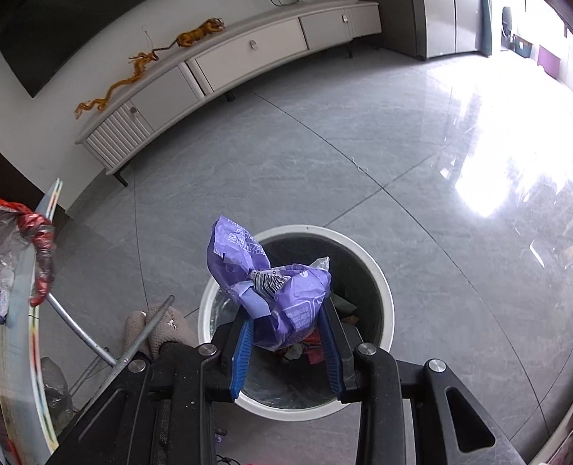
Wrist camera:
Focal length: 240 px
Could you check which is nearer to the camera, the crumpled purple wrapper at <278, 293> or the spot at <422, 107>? the crumpled purple wrapper at <278, 293>
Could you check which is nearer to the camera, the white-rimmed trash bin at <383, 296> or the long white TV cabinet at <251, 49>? the white-rimmed trash bin
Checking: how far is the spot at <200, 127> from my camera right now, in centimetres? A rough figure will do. 109 cm
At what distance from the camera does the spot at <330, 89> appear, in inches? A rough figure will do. 38 in
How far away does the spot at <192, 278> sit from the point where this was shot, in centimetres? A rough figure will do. 64 cm
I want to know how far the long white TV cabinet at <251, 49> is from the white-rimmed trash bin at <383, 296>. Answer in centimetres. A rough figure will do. 118 cm
